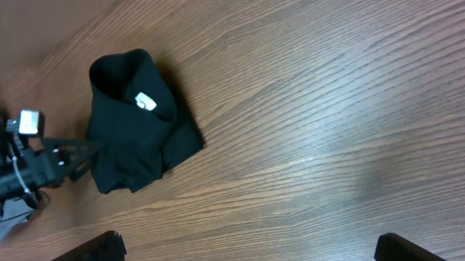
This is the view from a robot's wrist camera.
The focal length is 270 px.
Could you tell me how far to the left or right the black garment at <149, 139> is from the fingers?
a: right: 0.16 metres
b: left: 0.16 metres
b

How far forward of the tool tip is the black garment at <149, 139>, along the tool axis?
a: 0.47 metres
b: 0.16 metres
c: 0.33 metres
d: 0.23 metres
c

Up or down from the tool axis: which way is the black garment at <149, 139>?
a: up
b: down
b

